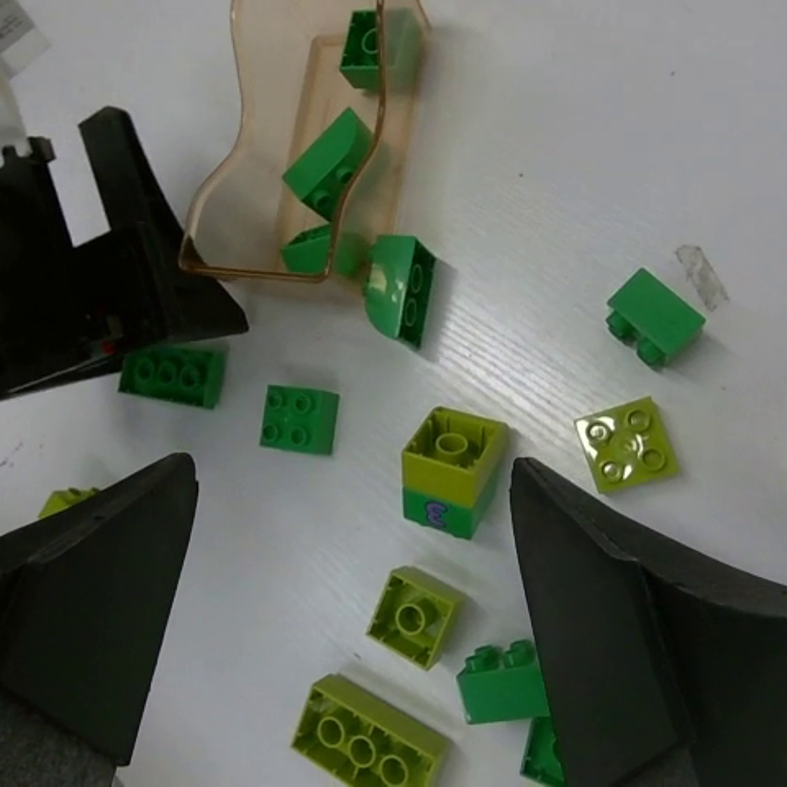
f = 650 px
- Which way does the green block at x=369, y=745 slide in the picture if it's pulled away from the curved dark green lego at x=181, y=376, left or right?
- Right
- Measured horizontally, which is nearer the left border of the photo: the square green brick at x=625, y=438 or the green block at x=369, y=745?
- The green block
- If a person looks straight into the lens, is the curved dark green lego at x=181, y=376 on their left side relative to the square green brick at x=625, y=438?
- No
- Turn the image a quarter turn counterclockwise. Which of the curved dark green lego at x=181, y=376 or the green block at x=369, y=745 would then be further right?
- The green block
